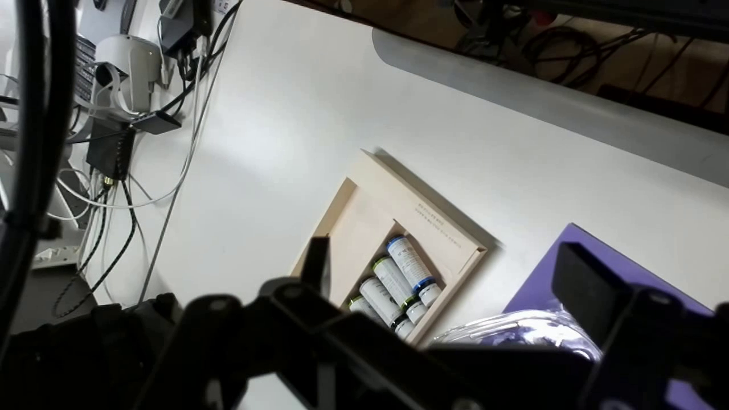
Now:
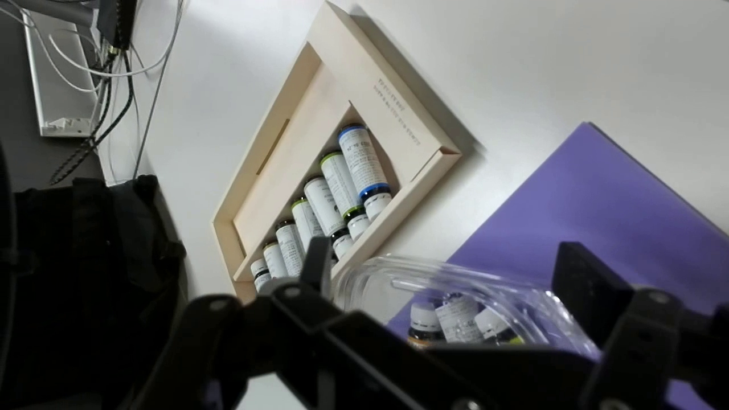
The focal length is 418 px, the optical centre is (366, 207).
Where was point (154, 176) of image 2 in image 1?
[171, 294]
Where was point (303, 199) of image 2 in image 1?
[359, 297]
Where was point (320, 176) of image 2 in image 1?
[372, 277]
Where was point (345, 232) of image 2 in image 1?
[404, 317]
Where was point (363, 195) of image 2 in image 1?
[417, 287]
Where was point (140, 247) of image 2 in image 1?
hidden
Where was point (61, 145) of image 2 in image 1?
[48, 275]
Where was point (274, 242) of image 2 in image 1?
hidden
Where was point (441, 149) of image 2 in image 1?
[477, 249]
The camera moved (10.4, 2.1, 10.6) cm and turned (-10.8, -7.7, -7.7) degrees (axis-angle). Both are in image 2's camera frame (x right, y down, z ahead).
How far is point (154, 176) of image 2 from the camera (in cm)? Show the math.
Same point in image 1: (171, 294)
Lens distortion: small
Corrected for the turn = (171, 294) rotated by (10.8, 7.7, 7.7) degrees = (234, 190)
Disparity in x = 234 - 154 = 80 px
Pixels from centre = 234 - 366 = -132 px
Depth = (focal length × move right - pixels from centre × move ahead) / disparity = (418 × 10.4 - (-132) × 10.6) / 80 = (4347.2 - (-1399.2)) / 80 = 5746.4 / 80 = 71.8 cm
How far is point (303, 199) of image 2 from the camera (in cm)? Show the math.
Same point in image 1: (359, 297)
Lens distortion: small
Corrected for the turn = (359, 297) rotated by (10.8, 7.7, 7.7) degrees = (408, 219)
Disparity in x = 408 - 303 = 105 px
Pixels from centre = 408 - 366 = 42 px
Depth = (focal length × move right - pixels from centre × move ahead) / disparity = (418 × 10.4 - 42 × 10.6) / 105 = (4347.2 - 445.2) / 105 = 3902 / 105 = 37.2 cm
